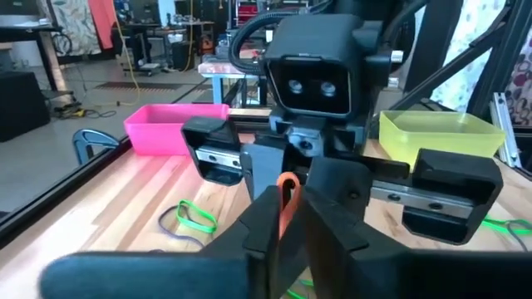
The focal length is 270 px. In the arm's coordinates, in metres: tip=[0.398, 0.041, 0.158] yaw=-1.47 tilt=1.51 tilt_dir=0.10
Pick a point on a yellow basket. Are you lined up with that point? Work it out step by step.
Yellow basket: pixel (414, 135)
Spot straight below the gripper: (290, 254)
Gap right in the image ≈ 0.238 m
Gap up in the image ≈ 0.340 m
Image right, in the arm's axes = (cos(yaw), sin(yaw)) = (cos(-1.47), sin(-1.47)) = (0.101, -0.995)
Image up, in the arm's axes = (-sin(yaw), cos(yaw)) = (0.995, 0.101)
Move = gap right × image right + gap up × image up = 0.238 × (0.101, -0.995) + 0.340 × (0.995, 0.101) = (0.362, -0.202) m
New position = tip + move = (0.398, 0.041) + (0.362, -0.202) = (0.760, -0.161) m
Length of the move = √(0.362² + (-0.202)²) = 0.415 m
Lined up (within 0.02 m)? 0.415 ≥ 0.02, so no
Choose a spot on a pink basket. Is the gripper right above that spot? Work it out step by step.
Pink basket: pixel (154, 124)
Spot straight below the gripper: (290, 254)
Gap right in the image ≈ -0.214 m
Gap up in the image ≈ 0.362 m
Image right, in the arm's axes = (cos(yaw), sin(yaw)) = (cos(-1.47), sin(-1.47)) = (0.101, -0.995)
Image up, in the arm's axes = (-sin(yaw), cos(yaw)) = (0.995, 0.101)
Move = gap right × image right + gap up × image up = -0.214 × (0.101, -0.995) + 0.362 × (0.995, 0.101) = (0.339, 0.249) m
New position = tip + move = (0.398, 0.041) + (0.339, 0.249) = (0.737, 0.290) m
Length of the move = √(0.339² + 0.249²) = 0.421 m
Lined up (within 0.02 m)? 0.421 ≥ 0.02, so no
